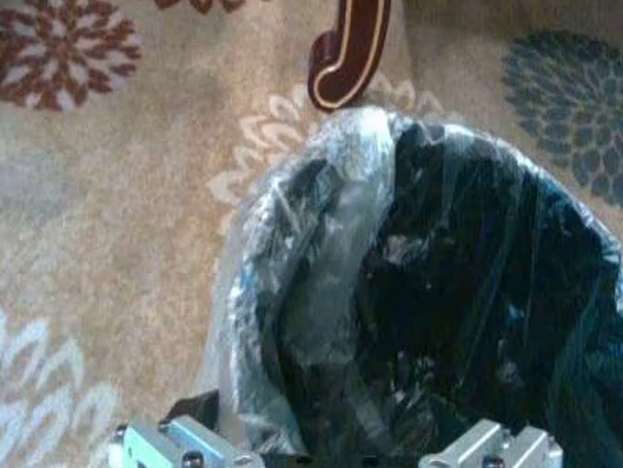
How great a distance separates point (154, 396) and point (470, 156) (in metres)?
0.339

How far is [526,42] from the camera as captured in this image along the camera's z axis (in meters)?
0.871

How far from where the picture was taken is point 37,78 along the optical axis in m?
0.635

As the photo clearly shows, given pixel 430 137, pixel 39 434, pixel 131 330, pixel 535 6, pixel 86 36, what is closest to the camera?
pixel 430 137

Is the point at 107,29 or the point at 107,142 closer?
the point at 107,142

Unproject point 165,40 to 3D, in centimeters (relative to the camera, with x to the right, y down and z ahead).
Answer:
(-23.5, -23.3, 72.2)

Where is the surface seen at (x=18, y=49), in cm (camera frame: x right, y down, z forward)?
(-43.3, -20.5, 65.7)

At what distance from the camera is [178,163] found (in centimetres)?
59.7

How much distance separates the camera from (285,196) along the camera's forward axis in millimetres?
238

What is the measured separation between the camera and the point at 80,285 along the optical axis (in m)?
0.483

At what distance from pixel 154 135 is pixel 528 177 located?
1.632 feet

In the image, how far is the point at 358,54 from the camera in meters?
0.638

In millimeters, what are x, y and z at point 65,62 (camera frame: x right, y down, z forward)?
(-364, -190, 660)

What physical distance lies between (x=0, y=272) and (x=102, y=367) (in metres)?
0.146

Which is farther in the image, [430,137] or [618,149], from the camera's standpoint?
[618,149]

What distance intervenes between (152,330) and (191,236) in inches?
4.10

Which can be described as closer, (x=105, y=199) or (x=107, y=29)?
(x=105, y=199)

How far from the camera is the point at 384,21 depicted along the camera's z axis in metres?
0.610

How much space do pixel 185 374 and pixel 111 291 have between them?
0.113 meters

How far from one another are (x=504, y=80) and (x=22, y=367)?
78.8 cm

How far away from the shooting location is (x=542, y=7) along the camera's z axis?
0.945 meters

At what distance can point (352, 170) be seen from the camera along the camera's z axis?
0.256 m

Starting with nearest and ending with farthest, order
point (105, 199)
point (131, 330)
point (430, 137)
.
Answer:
1. point (430, 137)
2. point (131, 330)
3. point (105, 199)
